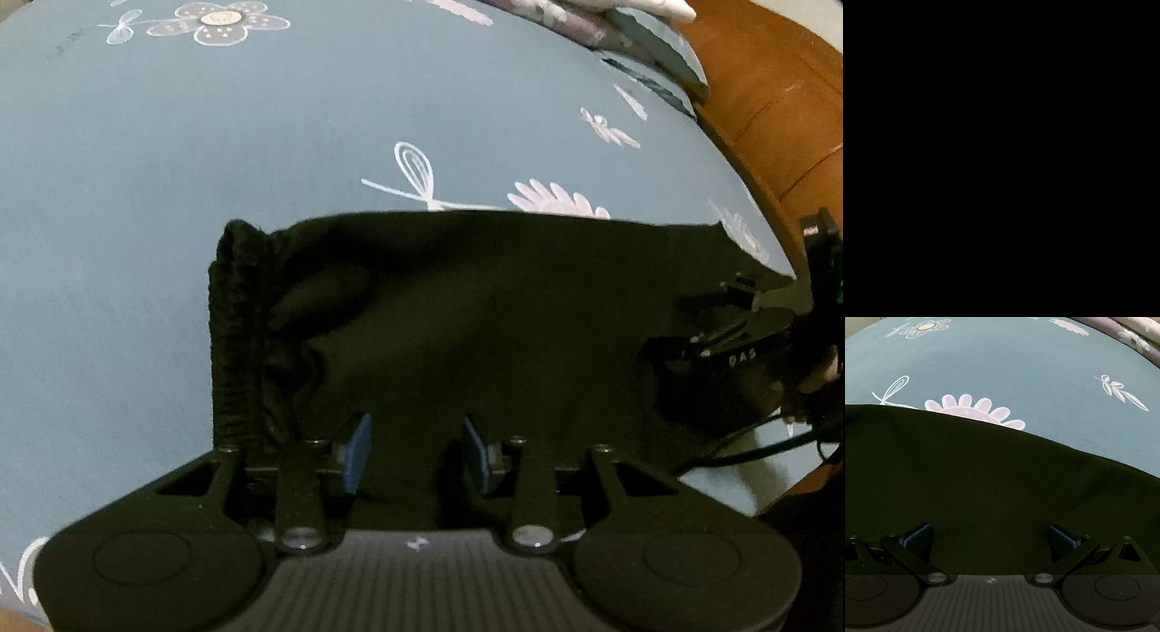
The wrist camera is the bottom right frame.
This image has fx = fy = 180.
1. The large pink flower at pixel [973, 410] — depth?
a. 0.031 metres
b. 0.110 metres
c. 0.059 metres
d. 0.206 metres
d
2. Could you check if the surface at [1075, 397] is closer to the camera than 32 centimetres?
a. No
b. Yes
b
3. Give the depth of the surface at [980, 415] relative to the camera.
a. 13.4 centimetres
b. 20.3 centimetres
b
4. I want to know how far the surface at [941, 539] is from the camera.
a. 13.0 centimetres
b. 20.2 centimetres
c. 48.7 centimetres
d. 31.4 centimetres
a
